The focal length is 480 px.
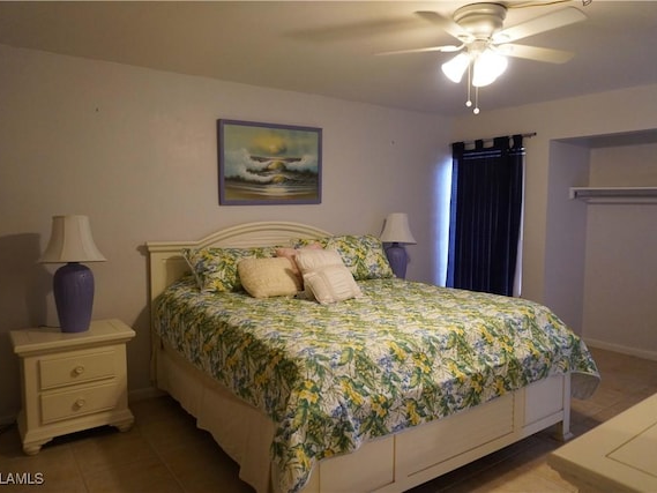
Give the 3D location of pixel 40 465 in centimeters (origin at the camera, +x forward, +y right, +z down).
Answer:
(244, -146, 111)

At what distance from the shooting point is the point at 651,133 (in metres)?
3.92

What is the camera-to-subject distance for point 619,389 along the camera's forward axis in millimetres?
3426

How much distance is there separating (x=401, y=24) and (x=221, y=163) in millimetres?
1682

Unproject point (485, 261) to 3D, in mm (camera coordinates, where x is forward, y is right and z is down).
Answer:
(4562, 1502, 144)

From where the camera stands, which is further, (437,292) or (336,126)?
(336,126)

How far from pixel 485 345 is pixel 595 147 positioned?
3.15 meters

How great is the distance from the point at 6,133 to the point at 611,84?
13.4 feet

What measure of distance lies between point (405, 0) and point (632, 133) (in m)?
2.59

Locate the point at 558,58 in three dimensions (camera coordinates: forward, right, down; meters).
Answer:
(2.30, 1.11, -0.91)

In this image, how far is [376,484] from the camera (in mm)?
2000

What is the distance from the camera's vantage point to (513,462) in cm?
250

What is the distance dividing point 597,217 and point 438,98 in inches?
76.3

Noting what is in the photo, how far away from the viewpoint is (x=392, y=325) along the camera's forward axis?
7.58 feet

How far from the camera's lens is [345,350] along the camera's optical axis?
6.42 ft

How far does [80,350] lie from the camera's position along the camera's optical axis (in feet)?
8.73

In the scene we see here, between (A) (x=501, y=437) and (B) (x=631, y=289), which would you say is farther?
(B) (x=631, y=289)

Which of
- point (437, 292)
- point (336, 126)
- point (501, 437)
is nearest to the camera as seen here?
point (501, 437)

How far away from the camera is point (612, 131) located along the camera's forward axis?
3735 mm

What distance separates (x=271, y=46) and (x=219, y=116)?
901 mm

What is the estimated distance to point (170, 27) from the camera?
2503 mm

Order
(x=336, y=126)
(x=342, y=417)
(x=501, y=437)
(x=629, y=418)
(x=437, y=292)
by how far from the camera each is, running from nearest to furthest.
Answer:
(x=629, y=418)
(x=342, y=417)
(x=501, y=437)
(x=437, y=292)
(x=336, y=126)

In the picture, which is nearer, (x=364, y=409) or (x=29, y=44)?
(x=364, y=409)
